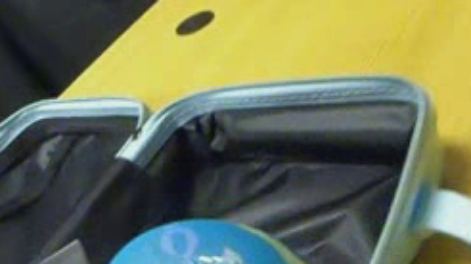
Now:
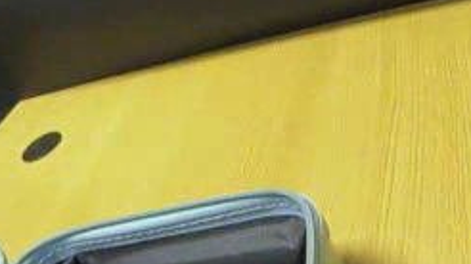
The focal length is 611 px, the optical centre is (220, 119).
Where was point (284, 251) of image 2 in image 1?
[395, 132]
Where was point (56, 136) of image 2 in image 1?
[209, 15]
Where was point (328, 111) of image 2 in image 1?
[458, 21]
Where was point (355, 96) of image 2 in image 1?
out of view
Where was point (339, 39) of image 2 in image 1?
out of view
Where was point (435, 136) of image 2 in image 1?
out of view
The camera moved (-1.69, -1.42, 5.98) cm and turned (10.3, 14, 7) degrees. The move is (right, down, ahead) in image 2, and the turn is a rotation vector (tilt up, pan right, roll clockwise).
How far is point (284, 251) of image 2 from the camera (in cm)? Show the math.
Match in image 1: (395, 132)
Lens distortion: too large to triangulate
Depth: about 34.2 cm
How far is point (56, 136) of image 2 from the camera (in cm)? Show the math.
Match in image 1: (209, 15)
Lens distortion: too large to triangulate
Depth: about 68.0 cm
